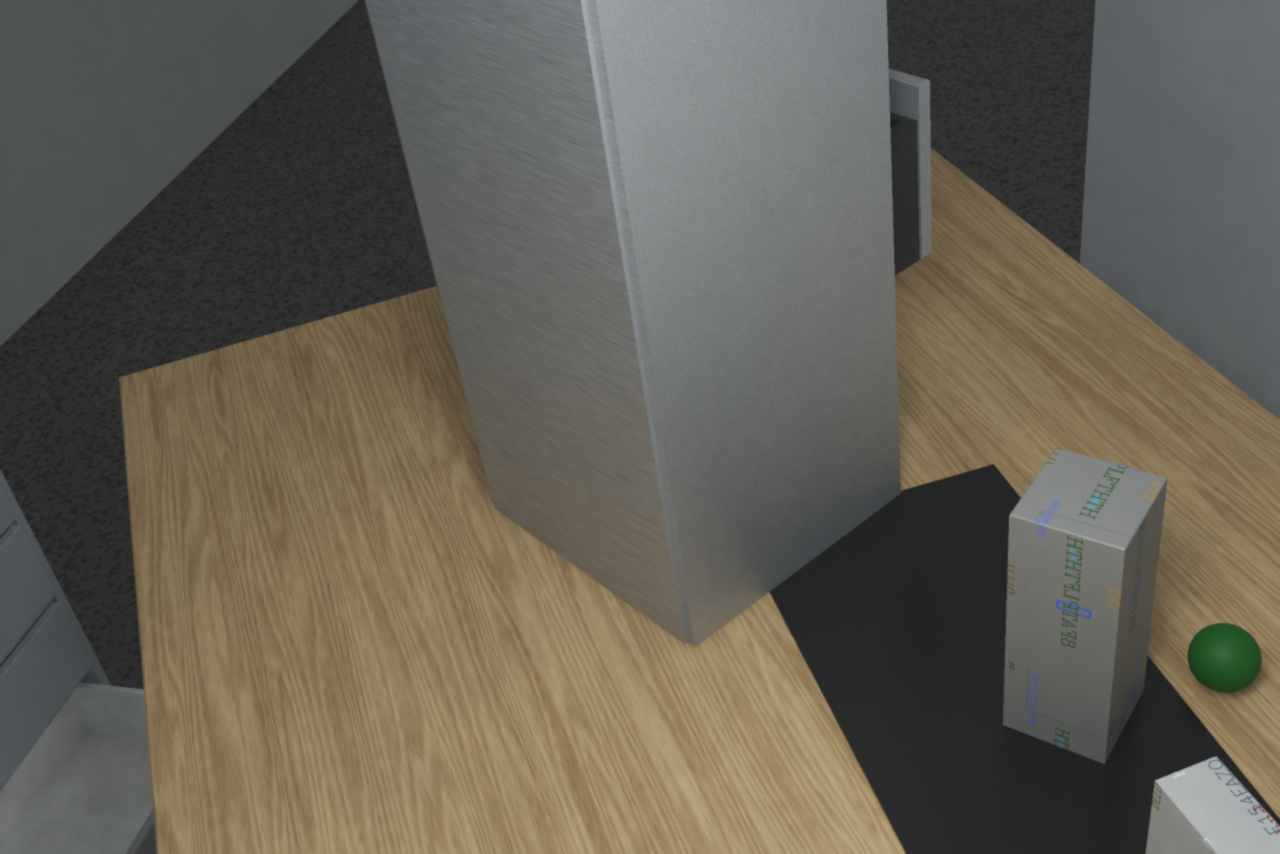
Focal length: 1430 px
Say the depth of the ball at 1224,657. No need to be exact. Spell it out.
Answer:
Nine hundred thirty-three millimetres
How far does the box at 1080,600 lie from the point of view of this shot? No need to be exact. Spell it out.
Answer:
Eight hundred fifty-three millimetres
Compute the depth of the point at 679,580 in camera coordinates. No need to be exact. Spell it out.
Answer:
One thousand twenty-one millimetres
Depth to the point at 646,570, please. No need to be exact. Spell it out.
Answer:
One thousand forty-seven millimetres
What's the length of the vector from the ball at 1224,657 to the box at 1080,600? No need to be exact. Spell it out.
Answer:
One hundred fifty millimetres
So how far away from us is the point at 175,480 in this picture? No need to be exact. Spell it out.
Answer:
One thousand three hundred fourteen millimetres
How far is the point at 1076,146 from me, looking through this camera? No need to be exact. Spell it out.
Answer:
Three thousand one hundred ninety-two millimetres
